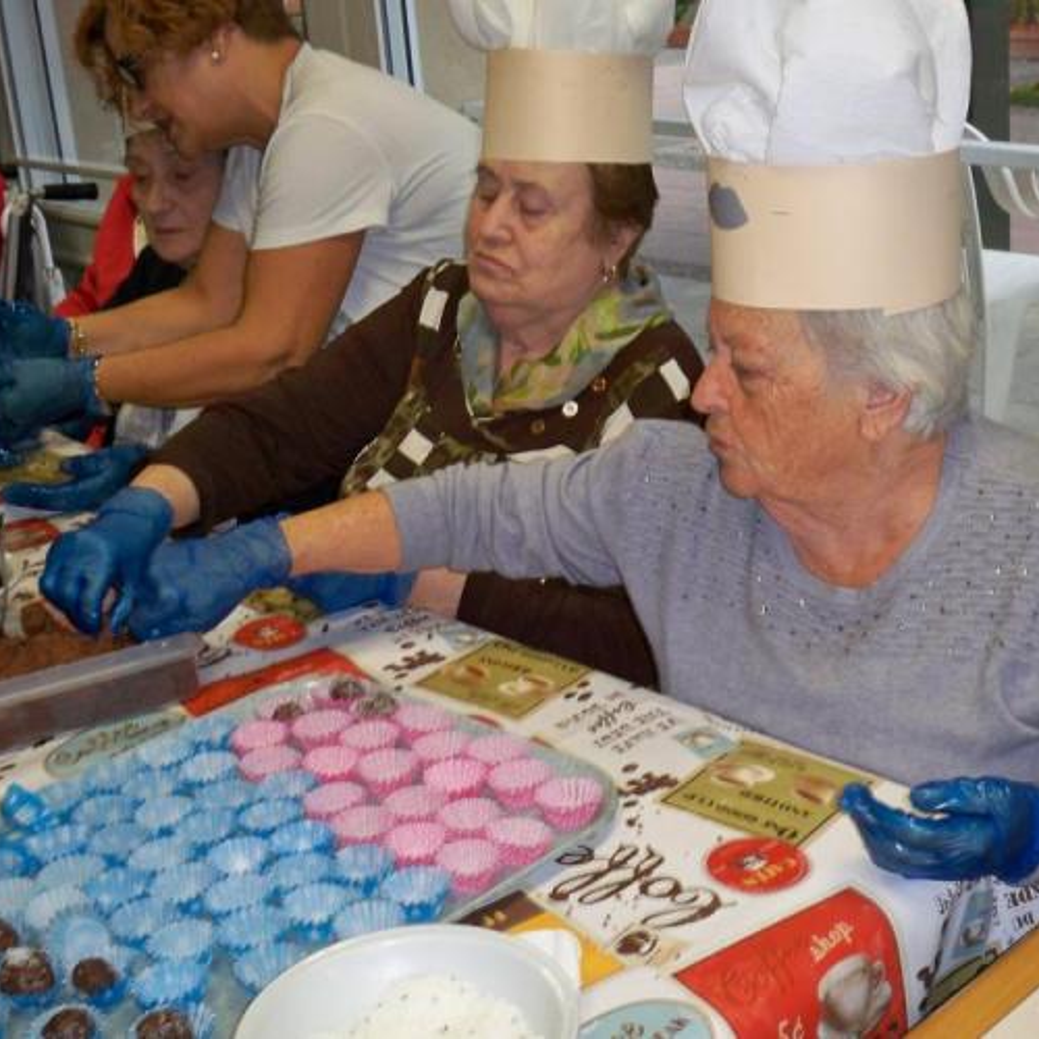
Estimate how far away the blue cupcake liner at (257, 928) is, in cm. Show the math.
Opposite edges: (217, 938), (288, 920)
Physical span ≈ 4.5 cm
Apparent span = sqrt((288 - 217)^2 + (938 - 920)^2) = 73 px
Focal length ≈ 1490 px
Distance from the camera = focal length * physical span / apparent span = 1490 * 4.5 / 73 = 91.8 cm
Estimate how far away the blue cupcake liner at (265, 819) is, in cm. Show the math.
Opposite edges: (240, 828), (297, 801)
Physical span ≈ 4.4 cm
Apparent span = sqrt((297 - 240)^2 + (828 - 801)^2) = 63 px
Distance from the camera = focal length * physical span / apparent span = 1490 * 4.4 / 63 = 104.1 cm
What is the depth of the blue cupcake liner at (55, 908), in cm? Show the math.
Opposite edges: (22, 923), (85, 893)
Physical span ≈ 4.5 cm
Apparent span = sqrt((85 - 22)^2 + (923 - 893)^2) = 70 px
Distance from the camera = focal length * physical span / apparent span = 1490 * 4.5 / 70 = 95.8 cm
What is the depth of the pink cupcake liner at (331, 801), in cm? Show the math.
Opposite edges: (306, 814), (363, 787)
Physical span ≈ 4.5 cm
Apparent span = sqrt((363 - 306)^2 + (814 - 787)^2) = 63 px
Distance from the camera = focal length * physical span / apparent span = 1490 * 4.5 / 63 = 106.4 cm
